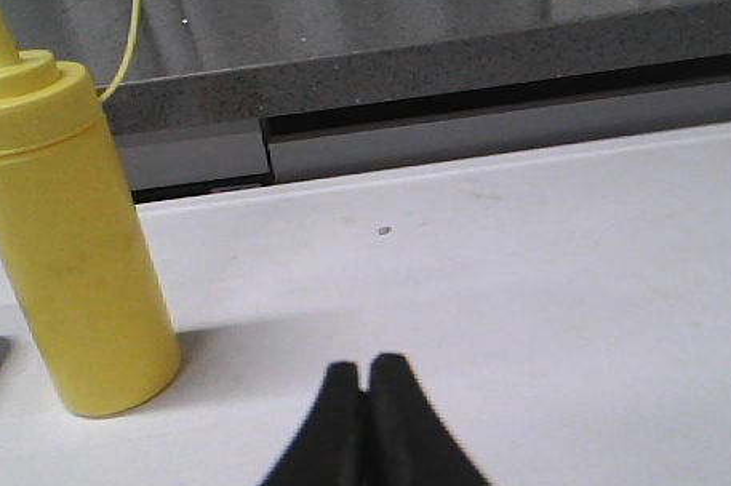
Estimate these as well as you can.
<question>Where is the bottle located at (27,123) left-right relative to the gripper fingers, and how far (cm)?</question>
<answer>Approximately 13.6 centimetres left.</answer>
<question>how far ahead of the gripper tips is the bottle located at (27,123) along its axis
Report lengths in cm.</question>
<answer>Roughly 20.1 centimetres.</answer>
